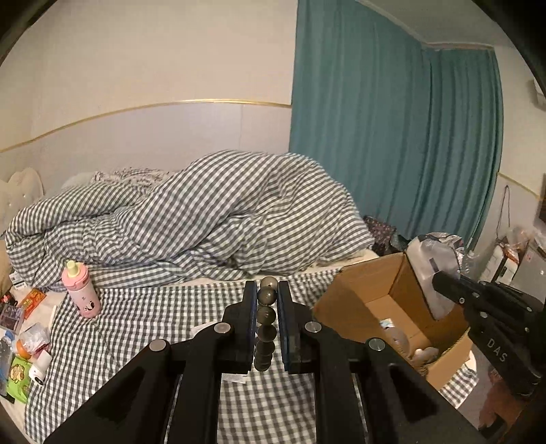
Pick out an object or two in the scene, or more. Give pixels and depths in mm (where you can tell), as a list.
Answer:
- cardboard box (372, 290): 499 mm
- pink bottle (82, 290)
- teal curtain (392, 136): 1586 mm
- bunched checked duvet (191, 211): 504 mm
- tissue pack (432, 270): 145 mm

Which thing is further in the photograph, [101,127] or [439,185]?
[439,185]

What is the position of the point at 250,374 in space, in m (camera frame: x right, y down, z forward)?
(-0.028, 0.281, 0.353)

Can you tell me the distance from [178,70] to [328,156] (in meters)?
1.272

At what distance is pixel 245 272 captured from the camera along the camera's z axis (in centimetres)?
62.1

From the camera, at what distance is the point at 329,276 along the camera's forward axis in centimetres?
62.3

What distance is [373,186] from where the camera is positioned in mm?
1837

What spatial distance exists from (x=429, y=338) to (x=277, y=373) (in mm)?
399

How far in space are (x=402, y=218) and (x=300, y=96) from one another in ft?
5.808

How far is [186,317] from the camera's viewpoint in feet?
1.554

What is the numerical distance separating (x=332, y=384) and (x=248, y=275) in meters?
0.582

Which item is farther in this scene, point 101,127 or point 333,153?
point 333,153

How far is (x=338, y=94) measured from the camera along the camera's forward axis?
4.260 ft

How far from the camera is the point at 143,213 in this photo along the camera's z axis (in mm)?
470

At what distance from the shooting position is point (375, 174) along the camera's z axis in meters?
1.767

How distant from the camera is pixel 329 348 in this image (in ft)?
0.219

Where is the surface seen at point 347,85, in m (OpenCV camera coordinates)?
(0.659, -1.178, 1.273)

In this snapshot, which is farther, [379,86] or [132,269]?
[379,86]
